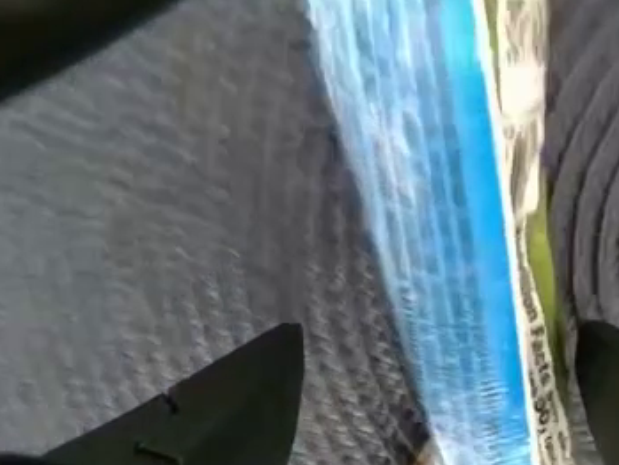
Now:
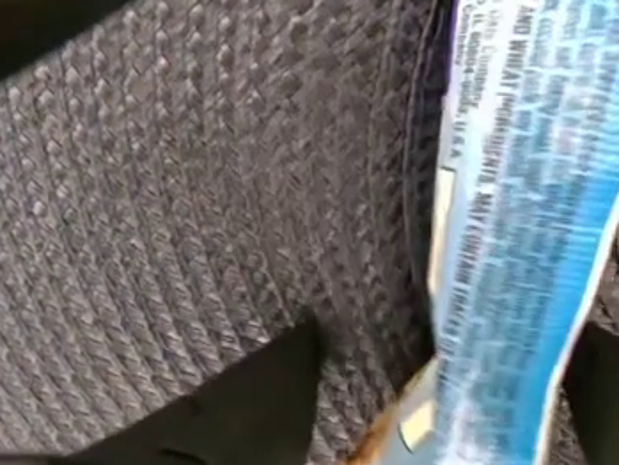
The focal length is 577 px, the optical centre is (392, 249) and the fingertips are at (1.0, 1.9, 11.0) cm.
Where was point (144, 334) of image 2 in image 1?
[174, 338]
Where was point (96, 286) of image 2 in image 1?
[136, 290]
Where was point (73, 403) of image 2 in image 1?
[99, 397]
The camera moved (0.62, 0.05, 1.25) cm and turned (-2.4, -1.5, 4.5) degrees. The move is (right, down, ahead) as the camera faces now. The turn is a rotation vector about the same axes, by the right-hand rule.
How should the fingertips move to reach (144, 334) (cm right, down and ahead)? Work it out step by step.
Same point in image 1: (174, 338)
Lens distortion: small
With the camera's turn undone = (174, 338) rotated by (2.4, 1.5, -4.5) degrees = (199, 329)
Shift in x = 199 - 144 = 55 px
Pixels from centre = 199 - 392 = -193 px
Depth = (focal length * move right - pixels from centre * move ahead) / shift = (577 * 0.62 - (-193) * 1.25) / 55 = (357.74 - (-241.25)) / 55 = 598.99 / 55 = 10.9 cm
Right of the camera = (x - centre x) * depth / focal length = (144 - 392) * 10.9 / 577 = -4.7 cm
Down from the camera = (y - centre y) * depth / focal length = (334 - 249) * 10.9 / 577 = 1.6 cm
From the fingertips = (right, down, depth) - fingertips = (-4.7, 1.6, 10.9) - (1.0, 1.9, 11.0) = (-5.7, -0.3, -0.1) cm
If I closed now, would that point be between the fingertips? no
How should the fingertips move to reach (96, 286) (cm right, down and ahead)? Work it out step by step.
Same point in image 1: (136, 290)
Lens distortion: small
With the camera's turn undone = (136, 290) rotated by (2.4, 1.5, -4.5) degrees = (158, 285)
Shift in x = 158 - 96 = 62 px
Pixels from centre = 158 - 392 = -234 px
Depth = (focal length * move right - pixels from centre * move ahead) / shift = (577 * 0.62 - (-234) * 1.25) / 62 = (357.74 - (-292.5)) / 62 = 650.24 / 62 = 10.5 cm
Right of the camera = (x - centre x) * depth / focal length = (96 - 392) * 10.5 / 577 = -5.4 cm
Down from the camera = (y - centre y) * depth / focal length = (286 - 249) * 10.5 / 577 = 0.7 cm
From the fingertips = (right, down, depth) - fingertips = (-5.4, 0.7, 10.5) - (1.0, 1.9, 11.0) = (-6.4, -1.2, -0.5) cm
If I closed now, would that point be between the fingertips? no
